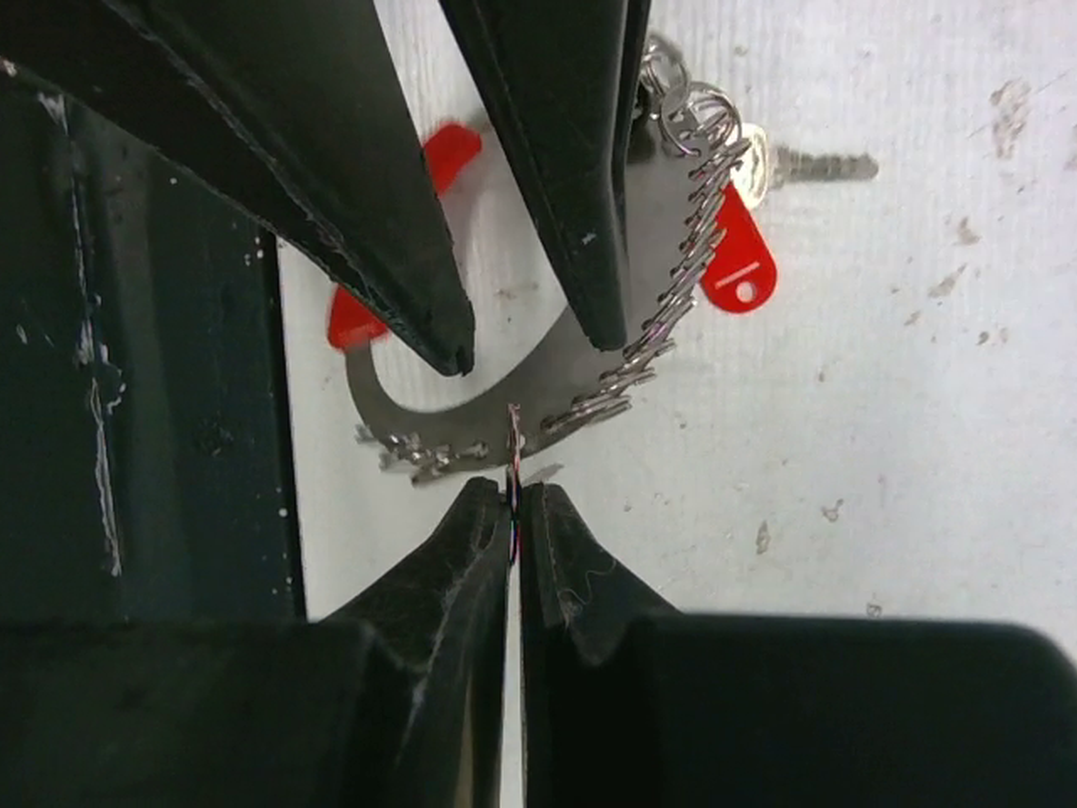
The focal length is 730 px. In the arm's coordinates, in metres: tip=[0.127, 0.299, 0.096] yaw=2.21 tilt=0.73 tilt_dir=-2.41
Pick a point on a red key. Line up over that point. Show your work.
Red key: pixel (456, 143)
Going straight down, the gripper lands at: (539, 419)
Error right in the image ≈ -0.026 m
Error up in the image ≈ 0.086 m
Image right, in the arm's axes = (cos(yaw), sin(yaw)) = (cos(2.21), sin(2.21)) = (-0.597, 0.803)
Image up, in the arm's axes = (-sin(yaw), cos(yaw)) = (-0.803, -0.597)
Move = error right * image right + error up * image up = -0.026 * (-0.597, 0.803) + 0.086 * (-0.803, -0.597) = (-0.054, -0.072) m
New position = tip + move = (0.127, 0.299) + (-0.054, -0.072) = (0.073, 0.227) m
Length of the move = sqrt((-0.054)^2 + (-0.072)^2) = 0.090 m
Lined up before the move (within 0.02 m)? 0.090 >= 0.02, so no
